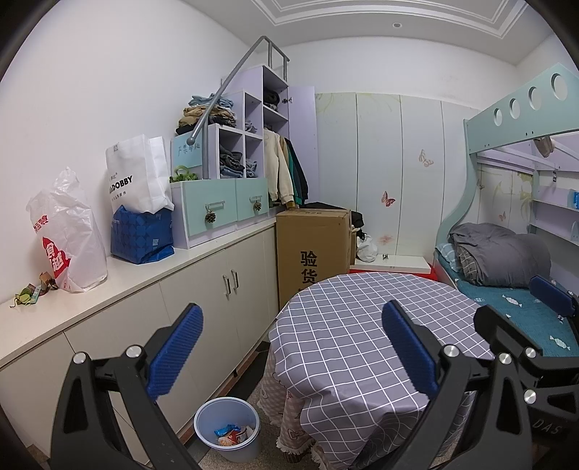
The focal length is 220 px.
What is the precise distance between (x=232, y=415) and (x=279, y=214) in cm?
114.3

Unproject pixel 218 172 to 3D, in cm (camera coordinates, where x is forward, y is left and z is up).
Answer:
(105.5, 36.8, 34.7)

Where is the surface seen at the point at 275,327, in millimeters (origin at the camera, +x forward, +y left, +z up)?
(501, 36, -205)

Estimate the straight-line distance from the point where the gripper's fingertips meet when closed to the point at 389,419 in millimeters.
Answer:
322

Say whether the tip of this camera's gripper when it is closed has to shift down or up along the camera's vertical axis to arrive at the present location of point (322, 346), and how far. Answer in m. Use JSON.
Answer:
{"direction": "down", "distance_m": 0.183}

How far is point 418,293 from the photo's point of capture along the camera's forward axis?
0.596m

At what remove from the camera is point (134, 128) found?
0.840 m

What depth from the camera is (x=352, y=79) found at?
62.84 inches

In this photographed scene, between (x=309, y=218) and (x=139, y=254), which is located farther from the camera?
(x=309, y=218)

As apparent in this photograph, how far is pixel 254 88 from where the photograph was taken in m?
1.332

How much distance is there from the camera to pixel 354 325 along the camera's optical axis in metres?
0.487

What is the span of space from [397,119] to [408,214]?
2.801ft

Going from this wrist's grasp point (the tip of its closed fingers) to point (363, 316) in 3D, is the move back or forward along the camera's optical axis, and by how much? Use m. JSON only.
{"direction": "forward", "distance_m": 0.388}

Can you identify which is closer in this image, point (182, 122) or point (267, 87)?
point (182, 122)

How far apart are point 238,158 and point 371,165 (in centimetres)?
115.5

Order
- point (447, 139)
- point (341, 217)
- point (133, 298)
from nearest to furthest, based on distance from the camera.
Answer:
1. point (133, 298)
2. point (341, 217)
3. point (447, 139)

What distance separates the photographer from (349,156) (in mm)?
1798

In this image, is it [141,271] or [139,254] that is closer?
[141,271]

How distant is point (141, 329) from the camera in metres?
0.549

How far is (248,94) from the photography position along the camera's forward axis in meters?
1.204

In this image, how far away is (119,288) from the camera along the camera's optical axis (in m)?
0.512

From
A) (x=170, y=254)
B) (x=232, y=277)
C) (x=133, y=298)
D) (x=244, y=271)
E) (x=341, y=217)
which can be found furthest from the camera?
(x=341, y=217)

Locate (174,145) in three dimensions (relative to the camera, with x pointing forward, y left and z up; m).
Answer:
(1.105, 0.692, 0.567)

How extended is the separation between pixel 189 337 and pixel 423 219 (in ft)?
6.668

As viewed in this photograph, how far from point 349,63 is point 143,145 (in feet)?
6.371

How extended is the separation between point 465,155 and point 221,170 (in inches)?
77.40

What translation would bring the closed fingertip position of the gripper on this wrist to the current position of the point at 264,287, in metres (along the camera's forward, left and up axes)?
(1.238, 0.165, -0.255)
